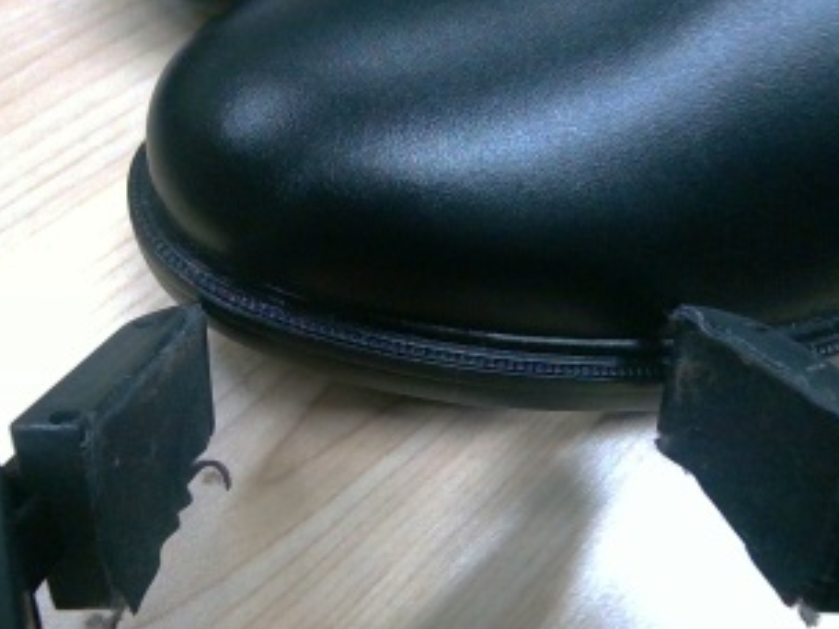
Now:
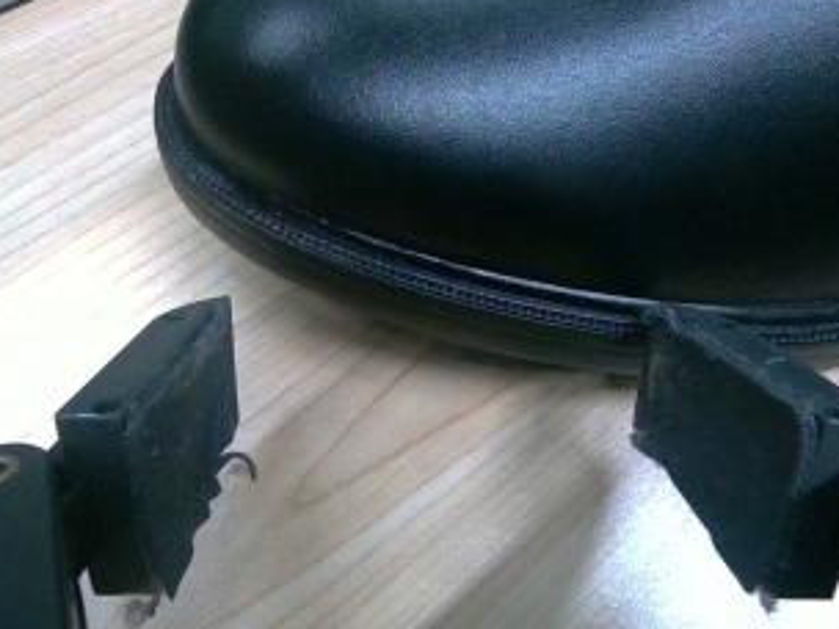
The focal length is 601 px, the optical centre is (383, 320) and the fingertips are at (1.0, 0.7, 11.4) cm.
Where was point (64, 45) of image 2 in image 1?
[6, 38]
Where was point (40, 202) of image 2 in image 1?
out of view
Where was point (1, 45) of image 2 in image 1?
out of view
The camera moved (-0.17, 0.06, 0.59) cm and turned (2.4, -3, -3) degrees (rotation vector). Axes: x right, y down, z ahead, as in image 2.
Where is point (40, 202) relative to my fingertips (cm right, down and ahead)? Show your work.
In image 1: out of view, so can't triangulate
Depth ~ 13.9 cm
Right of the camera = (x - centre x) * depth / focal length = (40 - 383) * 13.9 / 601 = -7.9 cm
Down from the camera = (y - centre y) * depth / focal length = (202 - 320) * 13.9 / 601 = -2.7 cm
Offset = (right, down, depth) - fingertips = (-7.9, -2.7, 13.9) - (1.0, 0.7, 11.4) = (-8.9, -3.4, 2.5) cm
If I closed now, would that point be between the fingertips? no
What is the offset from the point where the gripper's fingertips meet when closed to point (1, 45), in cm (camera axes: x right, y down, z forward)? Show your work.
In image 1: out of view, so can't triangulate
Depth ~ 16.4 cm
Right of the camera ~ -10.6 cm
Down from the camera ~ -7.6 cm
Offset = (right, down, depth) - fingertips = (-10.6, -7.6, 16.4) - (1.0, 0.7, 11.4) = (-11.6, -8.3, 5.0) cm
If I closed now, would that point be between the fingertips? no
